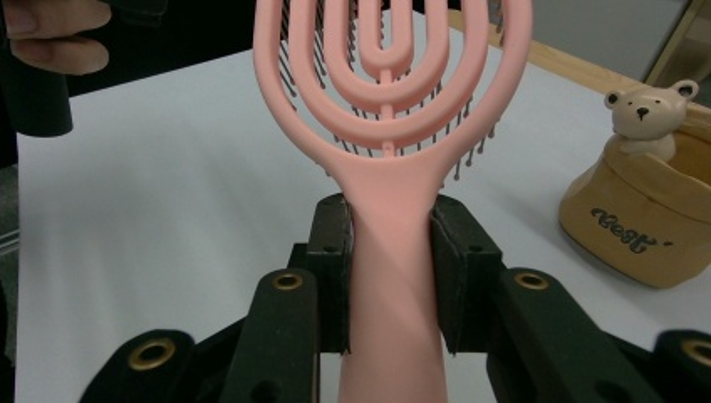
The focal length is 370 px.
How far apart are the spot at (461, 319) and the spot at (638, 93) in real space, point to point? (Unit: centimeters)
17.5 centimeters.
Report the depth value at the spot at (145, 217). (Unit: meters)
0.268 meters.
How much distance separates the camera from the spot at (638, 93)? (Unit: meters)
0.177 meters.
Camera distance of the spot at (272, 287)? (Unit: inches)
2.6 inches.
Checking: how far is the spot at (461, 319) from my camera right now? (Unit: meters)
0.073 meters.
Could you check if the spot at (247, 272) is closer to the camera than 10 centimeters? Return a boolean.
False
